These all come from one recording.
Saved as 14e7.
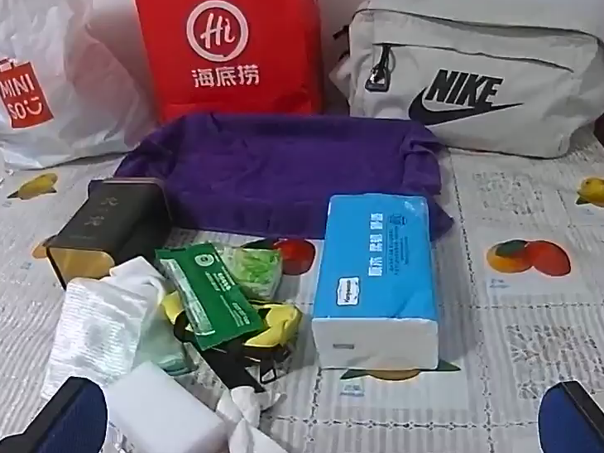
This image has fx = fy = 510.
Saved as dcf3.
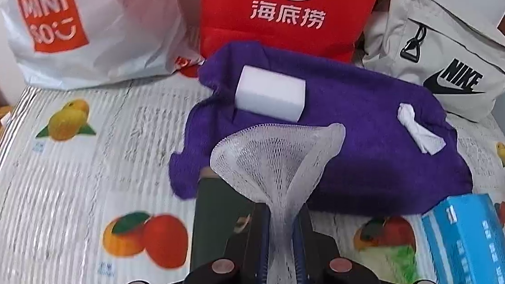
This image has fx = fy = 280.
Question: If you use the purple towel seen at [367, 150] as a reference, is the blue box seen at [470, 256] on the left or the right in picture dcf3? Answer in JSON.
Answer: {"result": "right"}

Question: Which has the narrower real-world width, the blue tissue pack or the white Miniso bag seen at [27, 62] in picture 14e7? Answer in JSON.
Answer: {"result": "blue tissue pack"}

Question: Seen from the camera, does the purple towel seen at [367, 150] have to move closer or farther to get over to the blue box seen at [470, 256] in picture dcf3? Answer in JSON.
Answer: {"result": "closer"}

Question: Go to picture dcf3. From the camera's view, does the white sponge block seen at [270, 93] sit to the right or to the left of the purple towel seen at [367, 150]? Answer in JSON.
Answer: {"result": "left"}

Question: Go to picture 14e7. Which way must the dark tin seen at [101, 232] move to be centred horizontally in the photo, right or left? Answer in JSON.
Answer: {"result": "right"}

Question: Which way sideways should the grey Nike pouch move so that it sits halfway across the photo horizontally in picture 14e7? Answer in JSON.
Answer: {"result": "left"}

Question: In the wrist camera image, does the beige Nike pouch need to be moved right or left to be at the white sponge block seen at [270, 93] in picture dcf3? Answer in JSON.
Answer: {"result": "left"}

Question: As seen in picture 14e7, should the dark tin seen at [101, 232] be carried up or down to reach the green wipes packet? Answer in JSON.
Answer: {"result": "down"}

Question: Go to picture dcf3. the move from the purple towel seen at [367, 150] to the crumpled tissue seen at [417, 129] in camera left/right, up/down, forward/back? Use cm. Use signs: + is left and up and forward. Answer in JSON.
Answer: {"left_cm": -9.0, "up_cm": 2.9, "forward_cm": 2.9}

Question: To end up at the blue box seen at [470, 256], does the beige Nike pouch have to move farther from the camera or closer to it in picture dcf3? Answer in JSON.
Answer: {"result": "closer"}

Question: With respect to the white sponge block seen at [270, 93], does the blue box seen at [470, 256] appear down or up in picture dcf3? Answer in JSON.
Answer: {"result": "down"}

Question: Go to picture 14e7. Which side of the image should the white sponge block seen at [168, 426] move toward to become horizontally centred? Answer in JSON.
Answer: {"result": "right"}

